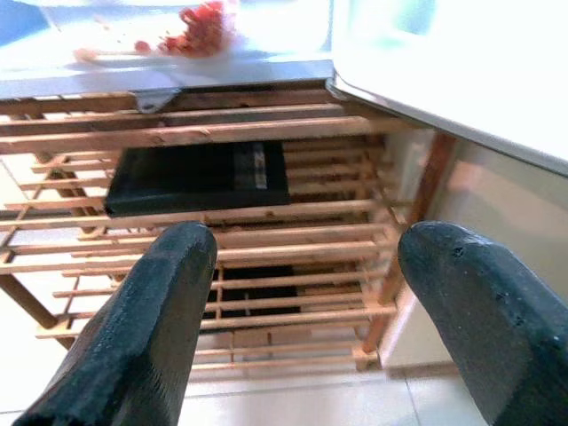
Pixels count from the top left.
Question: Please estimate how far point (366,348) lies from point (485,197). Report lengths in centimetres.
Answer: approx 45.0 centimetres

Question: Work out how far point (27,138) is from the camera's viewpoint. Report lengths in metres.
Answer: It's roughly 0.337 metres from the lens.

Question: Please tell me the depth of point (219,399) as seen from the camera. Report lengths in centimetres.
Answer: About 73.3 centimetres from the camera.

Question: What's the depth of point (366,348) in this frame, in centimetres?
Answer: It's roughly 72.4 centimetres from the lens.

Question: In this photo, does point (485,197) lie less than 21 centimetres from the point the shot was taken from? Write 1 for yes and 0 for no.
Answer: 0

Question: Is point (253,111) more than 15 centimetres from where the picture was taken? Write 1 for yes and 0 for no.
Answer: 1

